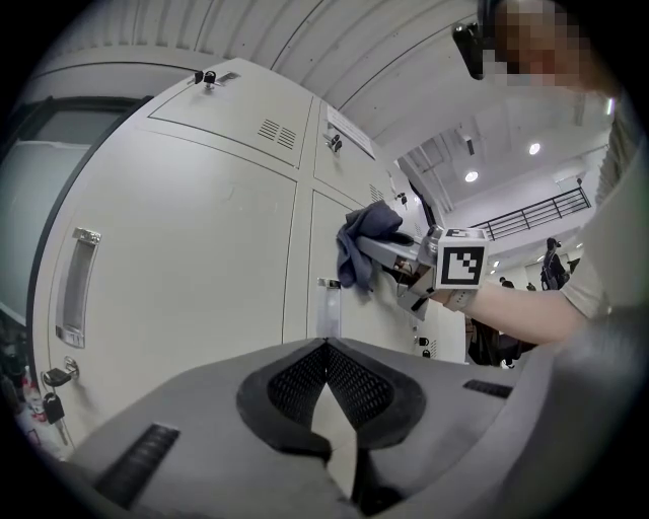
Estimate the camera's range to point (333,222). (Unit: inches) 10.0
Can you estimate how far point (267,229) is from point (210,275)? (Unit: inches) 3.2
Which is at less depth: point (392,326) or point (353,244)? point (353,244)
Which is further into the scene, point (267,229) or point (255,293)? point (267,229)
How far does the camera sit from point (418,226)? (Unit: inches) 22.7
